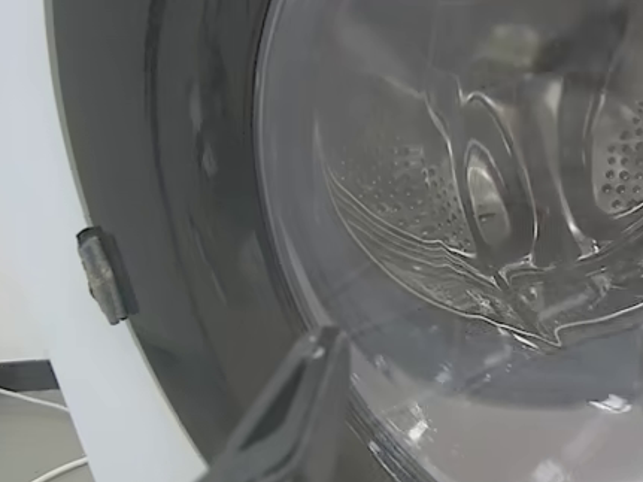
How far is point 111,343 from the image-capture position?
1.478ft

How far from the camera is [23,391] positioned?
123.3cm

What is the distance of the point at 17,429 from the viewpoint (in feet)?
3.752

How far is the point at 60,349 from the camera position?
46.2 centimetres

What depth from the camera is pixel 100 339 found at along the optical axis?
0.450 metres

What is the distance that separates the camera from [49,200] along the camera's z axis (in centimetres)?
42.0
